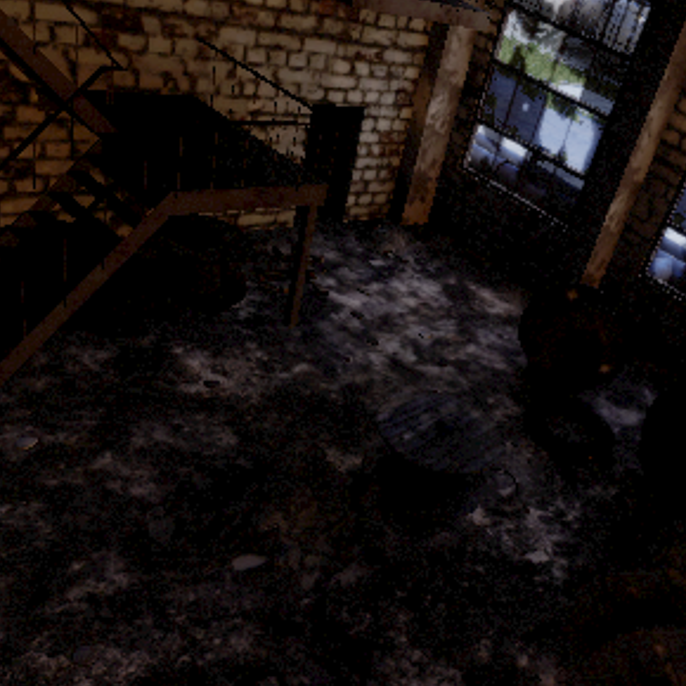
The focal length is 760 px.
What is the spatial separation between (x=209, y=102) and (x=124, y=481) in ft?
21.5

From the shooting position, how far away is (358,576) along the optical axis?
7.64 m

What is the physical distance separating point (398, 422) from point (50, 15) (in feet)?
21.4

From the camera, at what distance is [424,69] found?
14.8m

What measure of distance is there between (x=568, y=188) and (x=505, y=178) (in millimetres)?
1612

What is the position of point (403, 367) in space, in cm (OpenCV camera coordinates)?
(95, 40, 1135)

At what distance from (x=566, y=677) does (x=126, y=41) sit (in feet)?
32.0

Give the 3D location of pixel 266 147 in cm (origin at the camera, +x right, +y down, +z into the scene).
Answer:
(-91, -258, 1120)

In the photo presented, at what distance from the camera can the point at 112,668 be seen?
639cm

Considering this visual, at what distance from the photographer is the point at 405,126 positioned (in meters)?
15.4

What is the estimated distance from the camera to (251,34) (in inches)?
490

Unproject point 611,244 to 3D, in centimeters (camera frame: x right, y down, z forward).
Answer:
(478, -175, 1306)

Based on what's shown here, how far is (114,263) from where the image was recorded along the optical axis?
362 inches

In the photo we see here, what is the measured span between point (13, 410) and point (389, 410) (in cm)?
397

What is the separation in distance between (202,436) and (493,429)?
11.0 ft

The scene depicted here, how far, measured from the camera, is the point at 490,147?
20.1 meters

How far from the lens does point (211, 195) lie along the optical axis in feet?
31.3

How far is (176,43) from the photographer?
11.8 meters
